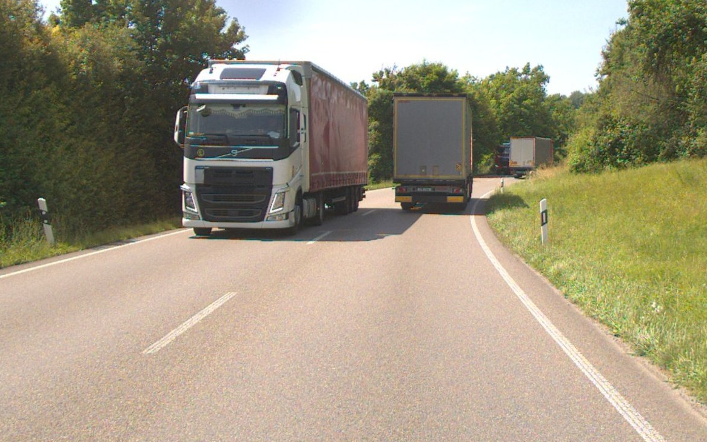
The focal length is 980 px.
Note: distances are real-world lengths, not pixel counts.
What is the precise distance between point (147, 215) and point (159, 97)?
174 inches

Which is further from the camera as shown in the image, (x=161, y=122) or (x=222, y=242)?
(x=161, y=122)

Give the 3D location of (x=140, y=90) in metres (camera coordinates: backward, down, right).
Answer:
(-30.42, -3.84, -6.51)

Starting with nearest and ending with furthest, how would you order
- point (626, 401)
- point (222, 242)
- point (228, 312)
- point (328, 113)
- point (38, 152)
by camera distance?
1. point (626, 401)
2. point (228, 312)
3. point (222, 242)
4. point (38, 152)
5. point (328, 113)

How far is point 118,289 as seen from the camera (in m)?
12.8

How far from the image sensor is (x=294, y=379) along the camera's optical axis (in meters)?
7.37

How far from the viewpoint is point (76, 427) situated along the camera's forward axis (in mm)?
6130

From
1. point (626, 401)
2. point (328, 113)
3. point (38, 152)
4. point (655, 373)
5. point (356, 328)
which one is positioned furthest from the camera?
point (328, 113)

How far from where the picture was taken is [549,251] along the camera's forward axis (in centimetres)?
1606

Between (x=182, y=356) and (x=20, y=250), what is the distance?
9.62 meters

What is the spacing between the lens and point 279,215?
894 inches

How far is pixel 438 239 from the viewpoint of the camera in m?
21.9

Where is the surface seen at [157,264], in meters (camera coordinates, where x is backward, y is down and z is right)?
(-16.32, 0.66, -3.18)

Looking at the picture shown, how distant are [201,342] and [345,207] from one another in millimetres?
24262

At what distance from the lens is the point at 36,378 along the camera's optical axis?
24.7ft

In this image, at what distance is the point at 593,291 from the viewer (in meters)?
11.1

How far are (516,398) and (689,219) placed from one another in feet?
43.9

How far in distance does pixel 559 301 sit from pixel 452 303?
4.50ft

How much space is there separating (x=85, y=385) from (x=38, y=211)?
49.9 feet

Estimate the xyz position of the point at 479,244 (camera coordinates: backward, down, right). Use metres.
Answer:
(-20.14, 0.47, 2.61)

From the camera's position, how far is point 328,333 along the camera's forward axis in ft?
30.8

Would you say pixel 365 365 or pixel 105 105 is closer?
pixel 365 365
